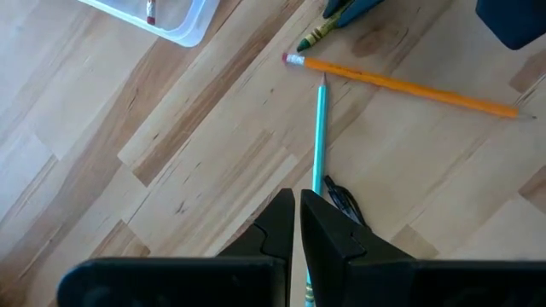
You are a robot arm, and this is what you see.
- If someone blew on the orange pencil at (444, 96) from the side facing away from the middle of the photo, which way would it drift in the image, right or left? Format: JSON
- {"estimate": "left"}
- In the camera's view, which direction should the gripper travel to get farther from the orange pencil at (444, 96), right or left? Format: JSON
- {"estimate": "left"}
